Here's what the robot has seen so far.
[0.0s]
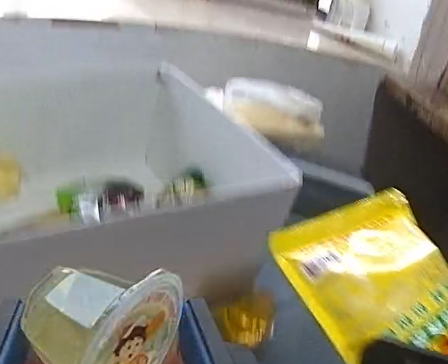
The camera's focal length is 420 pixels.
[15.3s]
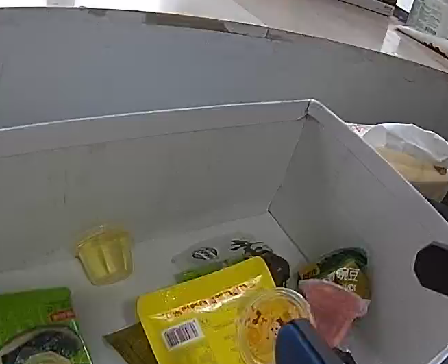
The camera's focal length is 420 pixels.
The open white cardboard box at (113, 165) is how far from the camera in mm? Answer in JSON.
{"answer_mm": 252}

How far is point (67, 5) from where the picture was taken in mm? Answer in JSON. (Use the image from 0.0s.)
{"answer_mm": 538}

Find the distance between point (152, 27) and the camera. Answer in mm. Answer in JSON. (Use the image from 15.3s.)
{"answer_mm": 393}

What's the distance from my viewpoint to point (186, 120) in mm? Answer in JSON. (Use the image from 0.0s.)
{"answer_mm": 402}

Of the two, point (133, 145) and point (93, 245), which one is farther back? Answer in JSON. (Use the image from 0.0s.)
{"answer": "point (133, 145)"}

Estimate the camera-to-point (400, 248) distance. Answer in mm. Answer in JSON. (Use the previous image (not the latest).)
{"answer_mm": 198}

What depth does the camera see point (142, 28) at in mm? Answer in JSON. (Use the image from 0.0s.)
{"answer_mm": 531}

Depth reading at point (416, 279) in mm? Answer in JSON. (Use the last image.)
{"answer_mm": 266}

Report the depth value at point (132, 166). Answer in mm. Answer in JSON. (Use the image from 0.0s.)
{"answer_mm": 459}

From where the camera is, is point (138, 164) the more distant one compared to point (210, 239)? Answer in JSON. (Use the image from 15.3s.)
{"answer": false}

